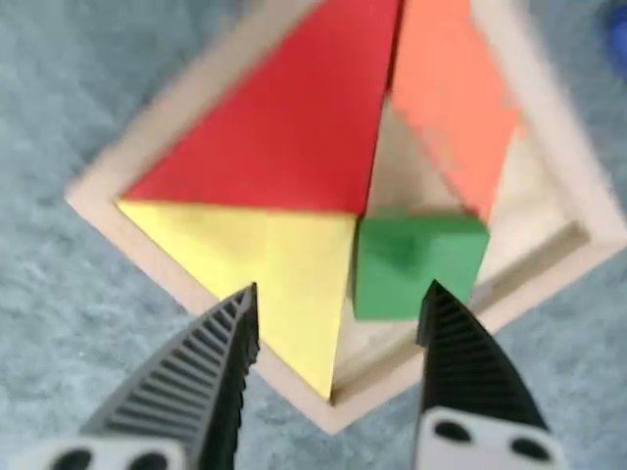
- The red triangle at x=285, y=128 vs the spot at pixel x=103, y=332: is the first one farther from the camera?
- nope
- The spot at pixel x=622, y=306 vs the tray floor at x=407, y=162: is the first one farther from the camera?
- yep
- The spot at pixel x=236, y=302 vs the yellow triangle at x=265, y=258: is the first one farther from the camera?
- nope
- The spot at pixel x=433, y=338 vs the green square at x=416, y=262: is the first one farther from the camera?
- nope
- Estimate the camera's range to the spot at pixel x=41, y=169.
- Maybe 128mm.
